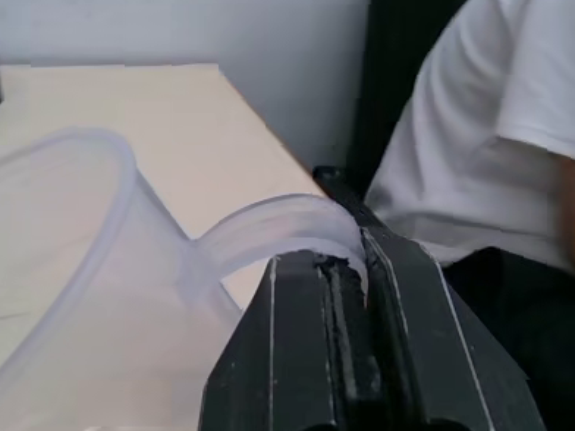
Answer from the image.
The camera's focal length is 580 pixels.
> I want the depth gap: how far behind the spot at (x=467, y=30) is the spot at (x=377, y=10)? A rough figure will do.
117mm.
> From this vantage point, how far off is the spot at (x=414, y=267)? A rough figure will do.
75mm.
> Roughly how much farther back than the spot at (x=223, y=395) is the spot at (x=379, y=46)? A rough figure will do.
763mm.
